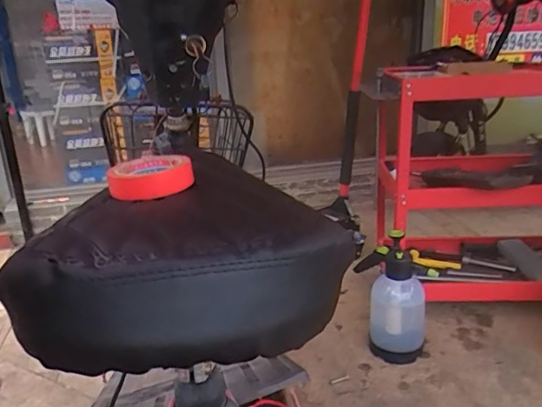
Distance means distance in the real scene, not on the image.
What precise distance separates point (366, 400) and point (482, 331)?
0.475 meters

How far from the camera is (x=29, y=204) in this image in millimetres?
1964

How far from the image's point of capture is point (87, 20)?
1.758 metres

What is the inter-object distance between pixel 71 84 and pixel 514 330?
5.667 feet

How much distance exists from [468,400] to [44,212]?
1655mm

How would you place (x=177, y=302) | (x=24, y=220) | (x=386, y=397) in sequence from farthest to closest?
(x=24, y=220) > (x=386, y=397) > (x=177, y=302)

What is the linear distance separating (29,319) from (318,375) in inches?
42.88

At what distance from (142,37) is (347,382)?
0.948 m

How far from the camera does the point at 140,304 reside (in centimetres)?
23.4

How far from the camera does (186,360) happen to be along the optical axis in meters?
0.245

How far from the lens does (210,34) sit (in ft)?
2.276

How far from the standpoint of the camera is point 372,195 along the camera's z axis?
2.467 meters

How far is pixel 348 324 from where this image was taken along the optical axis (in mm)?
1454

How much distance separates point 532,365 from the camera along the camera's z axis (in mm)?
1262

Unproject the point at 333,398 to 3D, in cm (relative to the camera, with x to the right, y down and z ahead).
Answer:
(15.0, 47.0, 118.0)

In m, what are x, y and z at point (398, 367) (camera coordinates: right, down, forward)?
(0.332, 0.427, 1.279)

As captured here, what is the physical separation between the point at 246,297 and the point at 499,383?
122.1 centimetres

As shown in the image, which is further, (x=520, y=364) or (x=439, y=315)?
(x=439, y=315)

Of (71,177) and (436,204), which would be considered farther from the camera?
(71,177)

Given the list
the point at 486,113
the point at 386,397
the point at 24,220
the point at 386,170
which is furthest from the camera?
the point at 486,113

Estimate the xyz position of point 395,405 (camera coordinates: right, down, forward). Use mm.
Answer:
(290, 470, 1140)

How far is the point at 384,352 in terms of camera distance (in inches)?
51.42
